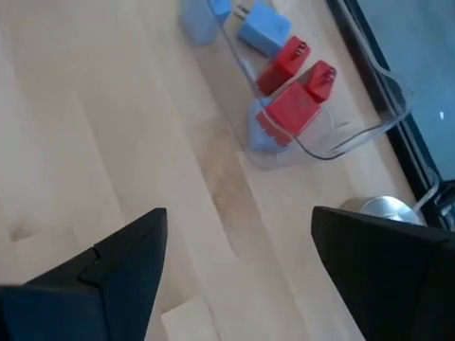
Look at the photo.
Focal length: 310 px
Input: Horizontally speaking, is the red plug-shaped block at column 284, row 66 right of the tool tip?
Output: Yes
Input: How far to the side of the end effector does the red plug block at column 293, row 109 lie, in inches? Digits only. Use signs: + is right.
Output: 2.8
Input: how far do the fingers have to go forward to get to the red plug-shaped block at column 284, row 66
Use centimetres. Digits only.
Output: 26.1
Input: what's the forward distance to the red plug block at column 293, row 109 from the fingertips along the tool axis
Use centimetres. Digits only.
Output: 23.2
